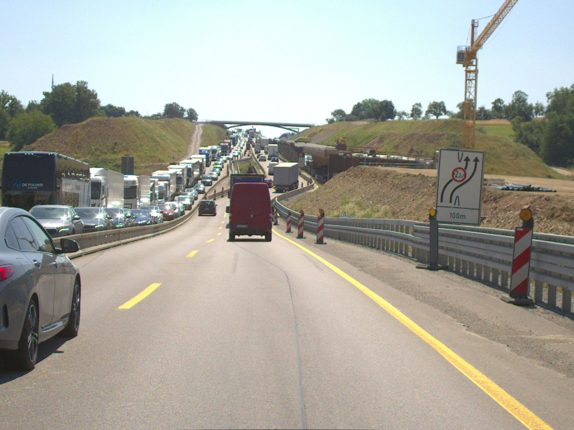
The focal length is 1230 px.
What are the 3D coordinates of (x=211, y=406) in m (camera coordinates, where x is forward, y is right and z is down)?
(8.88, -0.54, 1.37)

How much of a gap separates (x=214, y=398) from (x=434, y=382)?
6.71 ft

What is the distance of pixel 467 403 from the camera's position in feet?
30.6

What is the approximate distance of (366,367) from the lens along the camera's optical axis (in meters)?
11.1

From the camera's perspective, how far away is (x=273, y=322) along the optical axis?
15199 mm

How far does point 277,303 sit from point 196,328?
12.3ft

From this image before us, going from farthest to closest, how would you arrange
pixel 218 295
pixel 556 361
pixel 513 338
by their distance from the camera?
1. pixel 218 295
2. pixel 513 338
3. pixel 556 361

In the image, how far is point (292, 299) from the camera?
1869 centimetres

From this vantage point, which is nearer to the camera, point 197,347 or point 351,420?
point 351,420

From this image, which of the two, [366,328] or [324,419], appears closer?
[324,419]

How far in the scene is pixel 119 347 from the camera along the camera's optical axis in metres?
12.3

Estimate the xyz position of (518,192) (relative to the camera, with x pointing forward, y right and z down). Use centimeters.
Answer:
(6519, 1223, -120)

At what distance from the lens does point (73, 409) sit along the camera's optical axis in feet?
28.8

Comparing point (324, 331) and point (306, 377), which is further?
point (324, 331)

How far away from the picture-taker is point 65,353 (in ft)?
38.7

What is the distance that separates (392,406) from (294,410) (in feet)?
2.39

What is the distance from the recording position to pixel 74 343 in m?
12.4

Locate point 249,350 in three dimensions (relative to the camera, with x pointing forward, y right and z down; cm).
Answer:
(1225, -37, 134)

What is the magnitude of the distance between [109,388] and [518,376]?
360 centimetres

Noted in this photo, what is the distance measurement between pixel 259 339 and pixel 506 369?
307 centimetres

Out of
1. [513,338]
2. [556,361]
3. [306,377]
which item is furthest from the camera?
[513,338]

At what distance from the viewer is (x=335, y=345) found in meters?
12.7

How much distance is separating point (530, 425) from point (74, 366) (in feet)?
14.4
